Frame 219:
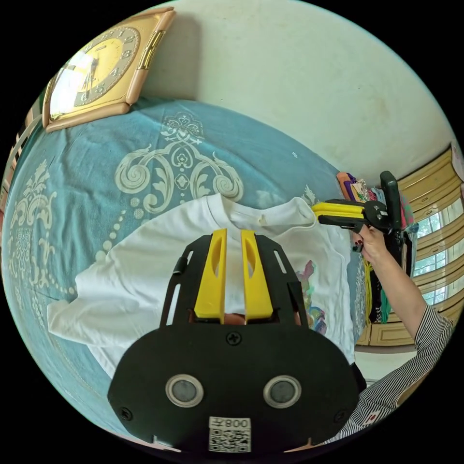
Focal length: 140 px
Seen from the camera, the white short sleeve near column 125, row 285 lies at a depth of 18 centimeters.
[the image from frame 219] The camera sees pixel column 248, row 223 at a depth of 32 centimeters.
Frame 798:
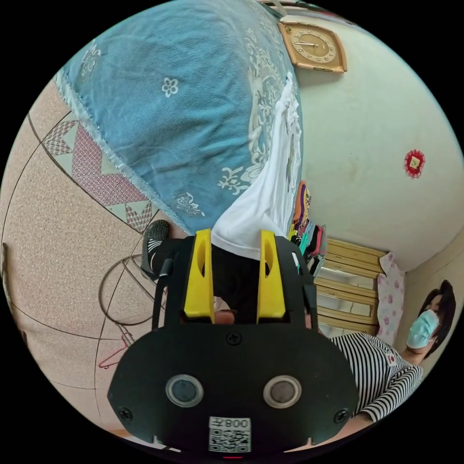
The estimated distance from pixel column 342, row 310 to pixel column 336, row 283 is 85 centimeters.
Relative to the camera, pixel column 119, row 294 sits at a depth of 76 centimeters.
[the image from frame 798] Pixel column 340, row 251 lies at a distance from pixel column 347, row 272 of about 45 centimeters.
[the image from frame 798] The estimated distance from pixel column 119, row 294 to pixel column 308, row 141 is 224 centimeters.
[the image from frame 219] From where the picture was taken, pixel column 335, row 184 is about 75 centimeters away.
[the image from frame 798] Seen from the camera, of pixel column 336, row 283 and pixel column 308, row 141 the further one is pixel column 336, row 283.
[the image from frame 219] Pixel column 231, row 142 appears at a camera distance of 39 centimeters.
